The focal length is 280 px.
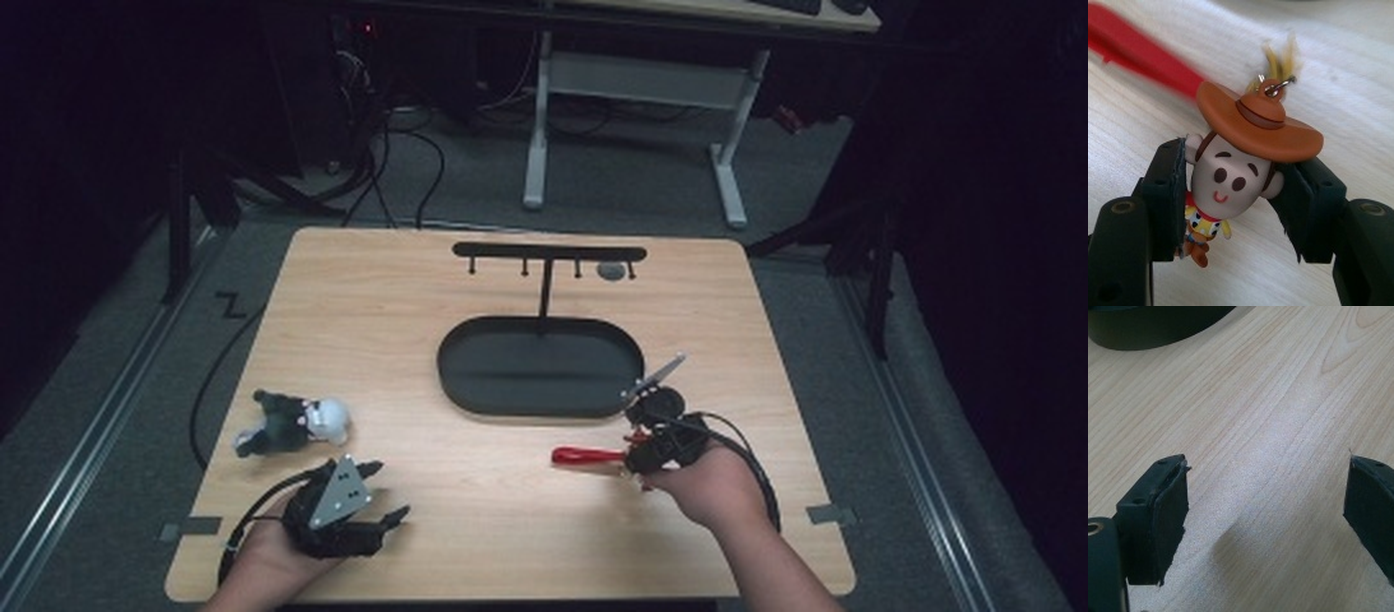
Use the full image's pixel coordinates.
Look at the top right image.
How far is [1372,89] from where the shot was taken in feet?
0.53

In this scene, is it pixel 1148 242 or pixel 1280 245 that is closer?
pixel 1148 242

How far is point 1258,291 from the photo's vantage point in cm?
16.1

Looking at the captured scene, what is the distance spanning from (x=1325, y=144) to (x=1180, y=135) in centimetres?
8.1

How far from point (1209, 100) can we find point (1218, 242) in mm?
95

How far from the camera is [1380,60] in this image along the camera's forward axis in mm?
161

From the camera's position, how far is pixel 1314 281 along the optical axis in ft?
0.54

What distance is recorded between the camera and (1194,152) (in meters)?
0.10

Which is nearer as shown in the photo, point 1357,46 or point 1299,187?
point 1299,187

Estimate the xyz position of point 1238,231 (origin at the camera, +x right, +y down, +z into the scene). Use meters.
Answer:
(-0.001, 0.044, 0.157)

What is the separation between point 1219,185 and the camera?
8.8 centimetres

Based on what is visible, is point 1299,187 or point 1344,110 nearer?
point 1299,187

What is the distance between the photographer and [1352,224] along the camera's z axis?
7.1 cm

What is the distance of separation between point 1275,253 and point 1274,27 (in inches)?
4.93

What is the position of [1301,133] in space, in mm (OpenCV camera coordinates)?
(20, -7, 96)

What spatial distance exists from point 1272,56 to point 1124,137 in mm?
92

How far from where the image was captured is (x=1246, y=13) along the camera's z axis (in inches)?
5.91

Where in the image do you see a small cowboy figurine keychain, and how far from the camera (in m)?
(1232, 174), 0.087 m
